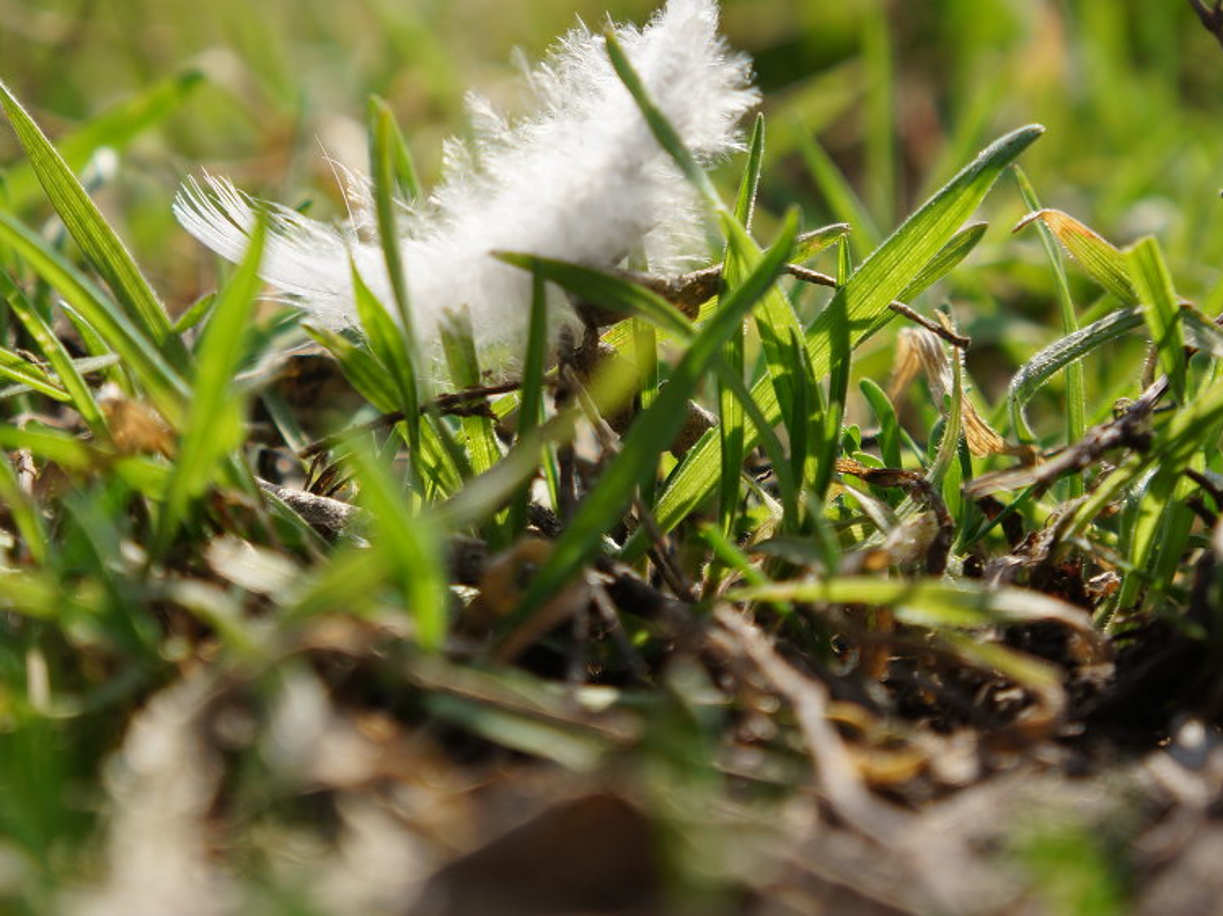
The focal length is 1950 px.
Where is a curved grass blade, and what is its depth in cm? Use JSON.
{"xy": [649, 431], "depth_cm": 14.5}
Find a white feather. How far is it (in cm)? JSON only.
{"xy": [520, 189], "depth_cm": 15.3}
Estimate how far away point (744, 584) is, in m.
0.160
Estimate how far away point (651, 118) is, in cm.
14.9
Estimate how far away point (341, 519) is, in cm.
16.1
